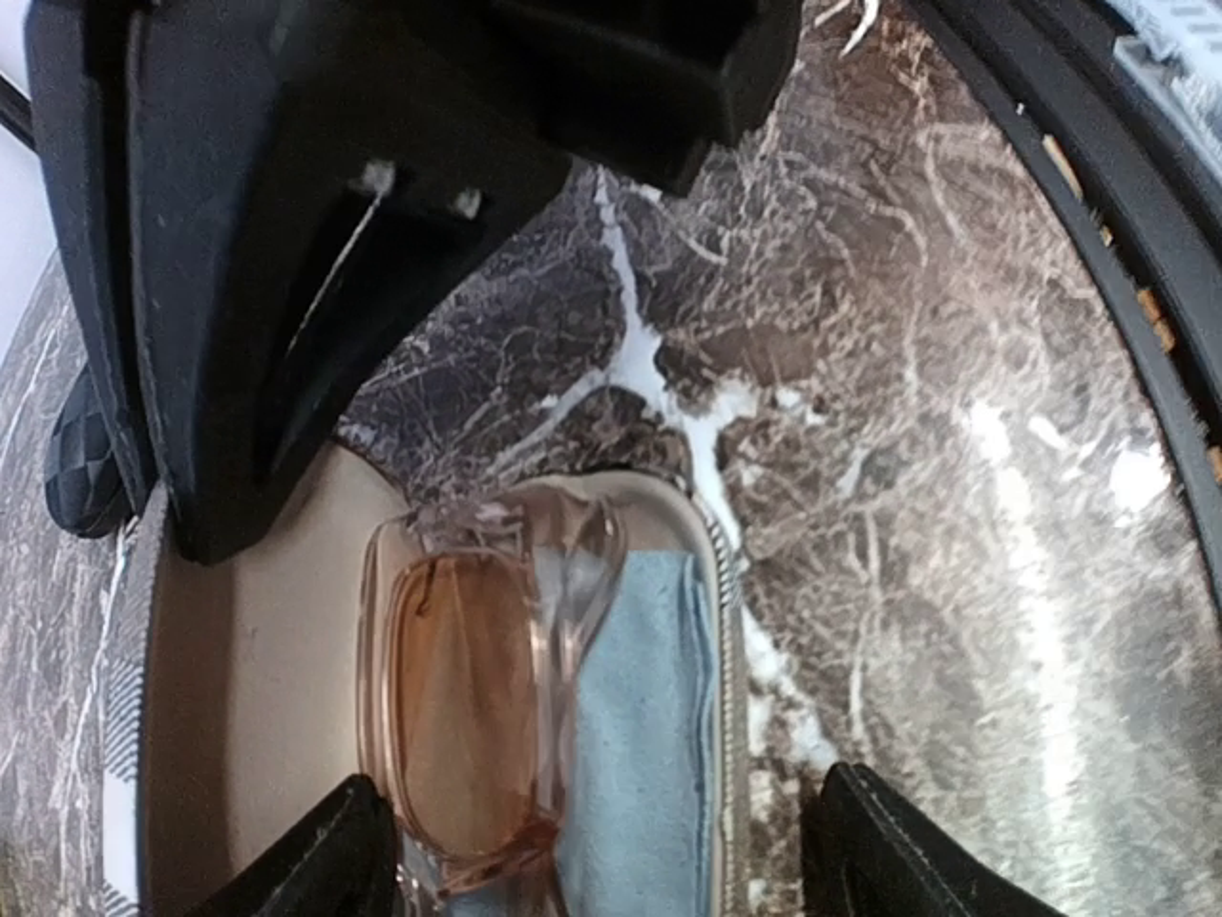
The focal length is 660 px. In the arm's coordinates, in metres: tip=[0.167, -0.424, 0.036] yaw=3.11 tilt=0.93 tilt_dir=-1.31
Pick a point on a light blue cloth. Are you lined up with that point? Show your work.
Light blue cloth: at (638, 830)
Going straight down, the gripper lands at: (629, 806)
Gap right in the picture ~ 0.001 m
Gap up in the picture ~ -0.005 m
Picture right, in the arm's axes = (cos(yaw), sin(yaw)) = (cos(3.11), sin(3.11)) = (-1.000, 0.032)
Picture up, in the arm's axes = (-sin(yaw), cos(yaw)) = (-0.032, -1.000)
Move = gap right * picture right + gap up * picture up = 0.001 * (-1.000, 0.032) + (-0.005) * (-0.032, -1.000) = (-0.001, 0.005) m
Goal = tip + move = (0.167, -0.424) + (-0.001, 0.005) = (0.166, -0.419) m
Distance to move = sqrt((-0.001)**2 + 0.005**2) = 0.005 m
Lined up (within 0.02 m)? 0.005 < 0.02, so yes
